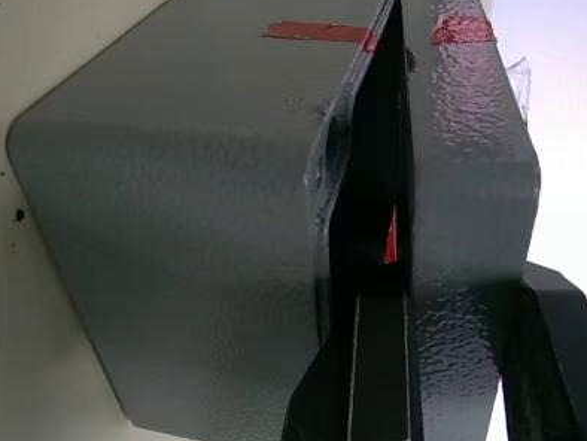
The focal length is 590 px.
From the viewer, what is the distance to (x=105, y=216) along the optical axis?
0.082 metres

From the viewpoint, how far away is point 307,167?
0.234ft

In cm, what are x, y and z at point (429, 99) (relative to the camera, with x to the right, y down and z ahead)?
(2.1, -1.8, 8.7)

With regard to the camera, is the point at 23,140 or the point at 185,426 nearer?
the point at 23,140

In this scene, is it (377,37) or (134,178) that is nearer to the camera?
(134,178)

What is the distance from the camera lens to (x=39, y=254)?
9.1 cm

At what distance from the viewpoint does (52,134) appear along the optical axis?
79 mm

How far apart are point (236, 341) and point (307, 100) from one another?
0.129ft

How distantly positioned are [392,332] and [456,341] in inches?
0.69

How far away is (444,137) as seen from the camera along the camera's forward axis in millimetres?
77

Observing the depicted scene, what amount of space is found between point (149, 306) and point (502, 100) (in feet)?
0.205

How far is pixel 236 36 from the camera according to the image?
103 mm

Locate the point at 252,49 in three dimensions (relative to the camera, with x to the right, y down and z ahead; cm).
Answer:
(-0.7, -2.8, 9.7)

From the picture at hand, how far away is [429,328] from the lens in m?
0.085

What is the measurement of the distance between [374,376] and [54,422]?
2.48 inches

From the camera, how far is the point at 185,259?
0.274 ft

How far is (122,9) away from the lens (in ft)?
0.345

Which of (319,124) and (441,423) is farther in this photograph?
(441,423)

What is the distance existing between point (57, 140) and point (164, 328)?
1.33 inches

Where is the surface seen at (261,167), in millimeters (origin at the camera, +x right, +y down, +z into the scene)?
(-4, -6, 72)

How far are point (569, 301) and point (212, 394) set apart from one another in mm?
63
